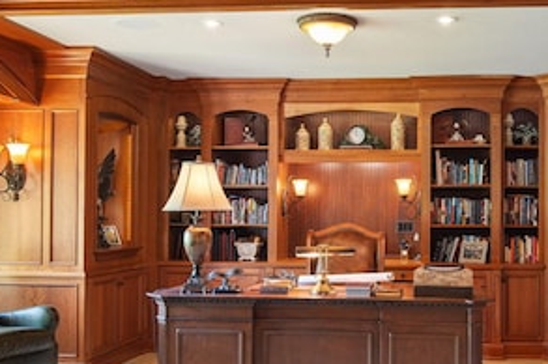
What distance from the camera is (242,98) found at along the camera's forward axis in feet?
22.5

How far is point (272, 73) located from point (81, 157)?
1.84 metres

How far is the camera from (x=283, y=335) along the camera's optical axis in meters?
4.22

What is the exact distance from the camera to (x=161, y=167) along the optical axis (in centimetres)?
696

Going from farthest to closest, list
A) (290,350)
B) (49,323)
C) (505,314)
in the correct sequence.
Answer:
(505,314) > (49,323) > (290,350)

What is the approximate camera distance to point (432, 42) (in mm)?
4941

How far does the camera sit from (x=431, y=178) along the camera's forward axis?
6471mm

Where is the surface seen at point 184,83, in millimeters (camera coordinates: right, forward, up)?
(-837, 6973, 954)

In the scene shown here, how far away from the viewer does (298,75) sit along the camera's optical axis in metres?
6.55

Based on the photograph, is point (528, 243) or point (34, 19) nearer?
point (34, 19)

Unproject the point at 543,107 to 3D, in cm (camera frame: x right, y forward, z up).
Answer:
(248, 623, 69)

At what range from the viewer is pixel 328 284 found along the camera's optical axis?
4.33 metres

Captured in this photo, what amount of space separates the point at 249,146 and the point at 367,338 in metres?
3.19

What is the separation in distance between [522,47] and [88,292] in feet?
12.5

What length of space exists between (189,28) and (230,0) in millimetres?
667

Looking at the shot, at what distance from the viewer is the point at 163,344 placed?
14.3 ft

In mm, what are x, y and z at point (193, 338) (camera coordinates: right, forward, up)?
(-461, 4285, -930)

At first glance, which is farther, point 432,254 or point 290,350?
point 432,254

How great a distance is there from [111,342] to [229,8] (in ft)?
10.5

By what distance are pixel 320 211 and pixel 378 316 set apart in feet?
10.3

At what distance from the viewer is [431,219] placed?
648 cm

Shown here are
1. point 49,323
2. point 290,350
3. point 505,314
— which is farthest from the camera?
point 505,314

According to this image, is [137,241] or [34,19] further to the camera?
[137,241]
